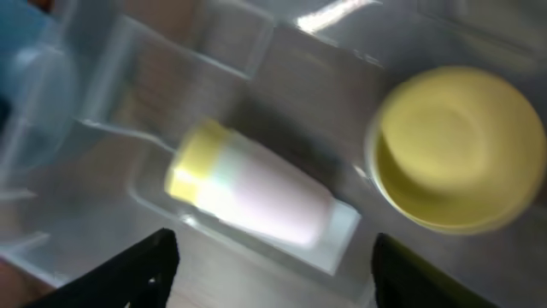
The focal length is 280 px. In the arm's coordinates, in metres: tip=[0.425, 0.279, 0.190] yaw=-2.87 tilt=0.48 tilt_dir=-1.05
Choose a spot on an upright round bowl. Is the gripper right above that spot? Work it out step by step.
Upright round bowl: pixel (458, 150)
Spot straight below the gripper: (293, 199)
Error right in the picture ≈ 0.148 m
Error up in the picture ≈ 0.043 m
Picture right, in the arm's axes = (cos(yaw), sin(yaw)) = (cos(-2.87), sin(-2.87)) = (-0.963, -0.268)
Picture up, in the arm's axes = (-sin(yaw), cos(yaw)) = (0.268, -0.963)
Move = error right · picture right + error up · picture up = 0.148 · (-0.963, -0.268) + 0.043 · (0.268, -0.963) = (-0.131, -0.081) m
New position = tip + move = (0.425, 0.279) + (-0.131, -0.081) = (0.294, 0.198) m
Length of the move = √((-0.131)² + (-0.081)²) = 0.154 m
Lined up (within 0.02 m)? 0.154 ≥ 0.02, so no
